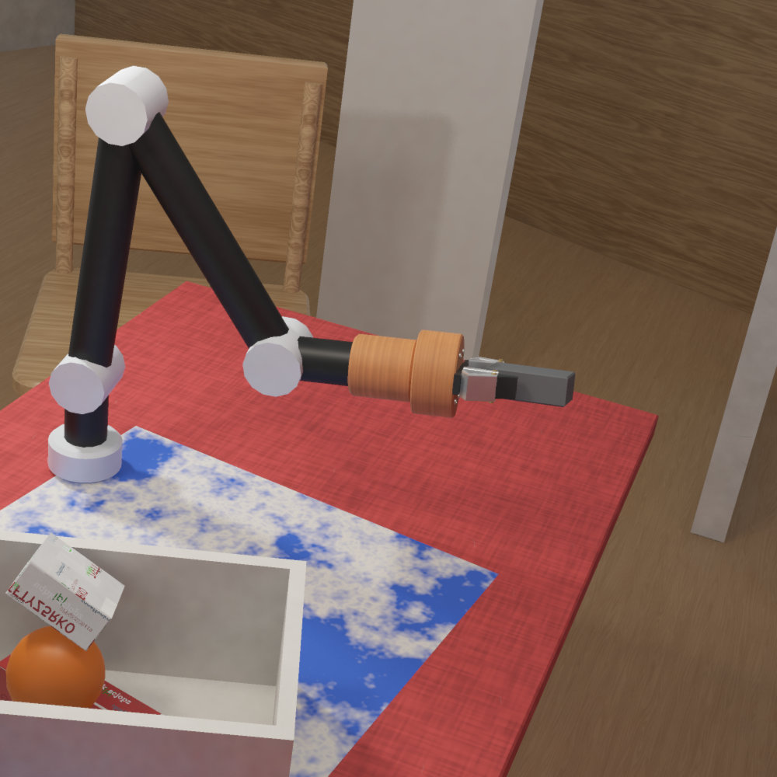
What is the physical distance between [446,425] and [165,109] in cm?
51.0

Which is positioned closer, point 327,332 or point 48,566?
point 48,566

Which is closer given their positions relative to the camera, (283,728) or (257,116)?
(283,728)

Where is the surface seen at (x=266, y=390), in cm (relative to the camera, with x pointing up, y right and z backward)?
(-0.2, -11.3, -125.2)

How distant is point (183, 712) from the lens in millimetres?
1064

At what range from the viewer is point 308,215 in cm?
226.0

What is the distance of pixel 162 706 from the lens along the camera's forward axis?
1.066 meters

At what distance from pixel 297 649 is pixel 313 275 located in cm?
262.0

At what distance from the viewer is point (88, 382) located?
4.199ft

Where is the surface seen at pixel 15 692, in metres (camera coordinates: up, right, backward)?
(-0.213, -0.261, -0.952)

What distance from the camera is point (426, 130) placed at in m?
2.741

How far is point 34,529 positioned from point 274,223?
1.093 m

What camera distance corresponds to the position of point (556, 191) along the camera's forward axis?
3984 millimetres

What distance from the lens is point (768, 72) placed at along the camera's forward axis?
11.382ft

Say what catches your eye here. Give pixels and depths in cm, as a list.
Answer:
- box (67, 591): 94.3 cm

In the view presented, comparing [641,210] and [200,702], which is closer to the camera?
[200,702]

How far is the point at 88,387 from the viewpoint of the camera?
1.282 metres

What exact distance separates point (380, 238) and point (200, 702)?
6.206 ft
